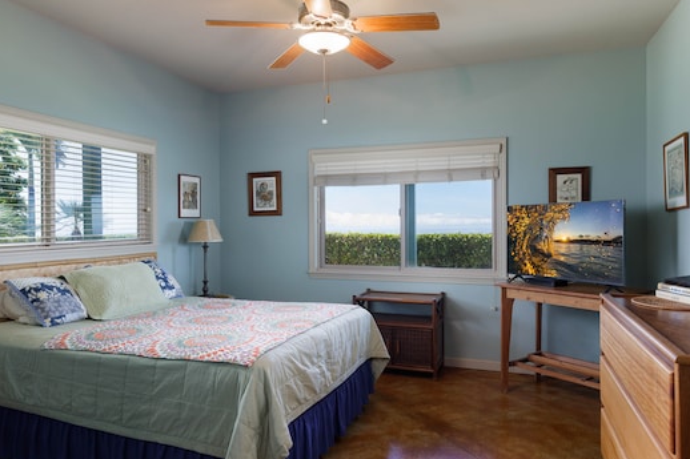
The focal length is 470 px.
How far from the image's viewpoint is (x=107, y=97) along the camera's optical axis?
11.8 feet

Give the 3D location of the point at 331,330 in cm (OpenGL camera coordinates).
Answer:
(-8, -59, -268)

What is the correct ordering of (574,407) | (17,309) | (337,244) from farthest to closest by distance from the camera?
1. (337,244)
2. (574,407)
3. (17,309)

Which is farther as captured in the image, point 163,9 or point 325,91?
point 325,91

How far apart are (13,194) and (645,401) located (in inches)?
136

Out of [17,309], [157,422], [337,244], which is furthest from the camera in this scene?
[337,244]

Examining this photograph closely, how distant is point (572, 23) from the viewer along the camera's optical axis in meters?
3.27

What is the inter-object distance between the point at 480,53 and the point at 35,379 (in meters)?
3.76

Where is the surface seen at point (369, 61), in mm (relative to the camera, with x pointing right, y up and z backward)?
(156, 1073, -3016)

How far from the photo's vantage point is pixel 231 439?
187 cm

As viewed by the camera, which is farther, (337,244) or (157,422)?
(337,244)

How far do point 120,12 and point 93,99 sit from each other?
732 millimetres

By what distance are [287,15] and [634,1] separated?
86.0 inches

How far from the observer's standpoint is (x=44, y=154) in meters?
3.11

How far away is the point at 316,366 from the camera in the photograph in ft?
7.87

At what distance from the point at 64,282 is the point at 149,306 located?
0.54 meters

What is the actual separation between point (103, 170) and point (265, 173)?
1594 millimetres

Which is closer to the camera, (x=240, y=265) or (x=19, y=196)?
(x=19, y=196)

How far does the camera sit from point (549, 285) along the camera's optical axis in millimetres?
3368

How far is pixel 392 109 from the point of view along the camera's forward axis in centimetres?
434

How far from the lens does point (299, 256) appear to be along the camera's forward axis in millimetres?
4672

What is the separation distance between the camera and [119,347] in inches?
87.8

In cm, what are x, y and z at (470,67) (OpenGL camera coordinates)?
(109, 141, -410)
